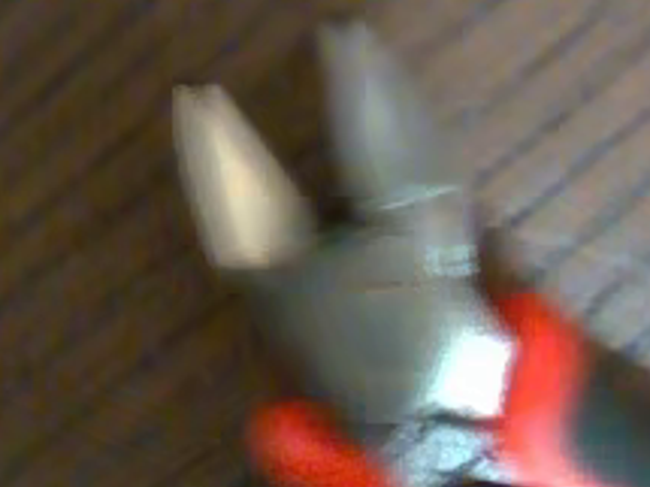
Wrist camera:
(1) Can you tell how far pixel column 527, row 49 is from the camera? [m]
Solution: 0.081 m
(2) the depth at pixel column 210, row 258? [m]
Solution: 0.081 m
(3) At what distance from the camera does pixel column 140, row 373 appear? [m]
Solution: 0.083 m
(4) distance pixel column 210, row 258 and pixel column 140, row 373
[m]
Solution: 0.012 m
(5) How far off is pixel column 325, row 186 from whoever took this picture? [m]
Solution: 0.081 m
